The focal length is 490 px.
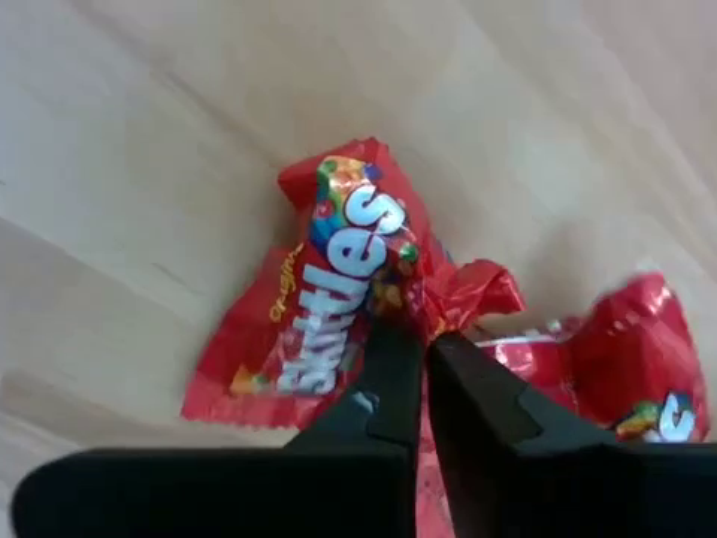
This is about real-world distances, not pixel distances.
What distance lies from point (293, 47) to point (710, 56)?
0.316 ft

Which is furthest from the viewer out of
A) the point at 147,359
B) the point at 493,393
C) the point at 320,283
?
the point at 147,359

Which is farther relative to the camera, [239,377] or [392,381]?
[239,377]

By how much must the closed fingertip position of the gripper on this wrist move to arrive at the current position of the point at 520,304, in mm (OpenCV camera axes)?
(21, -10, 3)

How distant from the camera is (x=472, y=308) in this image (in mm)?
107

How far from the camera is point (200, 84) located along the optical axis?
9.8cm

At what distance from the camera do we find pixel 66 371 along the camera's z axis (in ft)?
0.394

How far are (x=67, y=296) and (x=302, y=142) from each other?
0.063 meters

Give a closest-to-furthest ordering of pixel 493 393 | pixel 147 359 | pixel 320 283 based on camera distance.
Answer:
1. pixel 493 393
2. pixel 320 283
3. pixel 147 359

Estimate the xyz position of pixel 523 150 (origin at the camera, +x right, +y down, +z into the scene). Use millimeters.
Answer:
(39, -28, 112)

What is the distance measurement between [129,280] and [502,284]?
8.4 cm

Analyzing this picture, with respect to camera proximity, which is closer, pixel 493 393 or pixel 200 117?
pixel 493 393

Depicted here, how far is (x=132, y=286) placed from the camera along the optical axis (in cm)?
11.4

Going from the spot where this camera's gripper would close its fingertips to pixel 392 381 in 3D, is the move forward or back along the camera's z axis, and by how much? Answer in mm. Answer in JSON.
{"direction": "back", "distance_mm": 33}

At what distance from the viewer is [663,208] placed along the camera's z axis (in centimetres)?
12.3

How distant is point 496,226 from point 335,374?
5.3cm

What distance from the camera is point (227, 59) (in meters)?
0.097

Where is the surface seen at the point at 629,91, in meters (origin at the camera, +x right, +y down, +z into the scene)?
(0.063, -0.041, 0.109)

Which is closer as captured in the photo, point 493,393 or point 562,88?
point 493,393

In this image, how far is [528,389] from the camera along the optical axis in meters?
0.073

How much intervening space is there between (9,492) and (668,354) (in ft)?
0.565

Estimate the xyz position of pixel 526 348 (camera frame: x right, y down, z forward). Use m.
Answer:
(0.044, 0.021, 0.125)

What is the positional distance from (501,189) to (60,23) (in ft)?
0.314

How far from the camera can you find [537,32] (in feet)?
0.334

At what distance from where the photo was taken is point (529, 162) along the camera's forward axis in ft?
0.372

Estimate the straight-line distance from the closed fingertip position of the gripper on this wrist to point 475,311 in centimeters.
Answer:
1.3

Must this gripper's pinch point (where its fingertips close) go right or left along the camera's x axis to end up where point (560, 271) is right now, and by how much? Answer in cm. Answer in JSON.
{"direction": "right", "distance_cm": 3.7}
